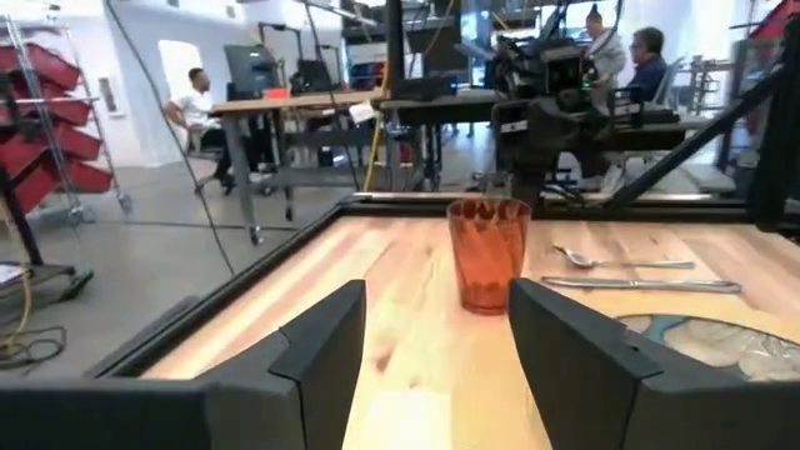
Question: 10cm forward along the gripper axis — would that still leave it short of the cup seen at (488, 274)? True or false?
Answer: True.

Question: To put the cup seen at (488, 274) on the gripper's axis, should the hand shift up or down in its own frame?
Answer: down

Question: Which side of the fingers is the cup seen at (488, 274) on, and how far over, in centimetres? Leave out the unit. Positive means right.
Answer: 7.9

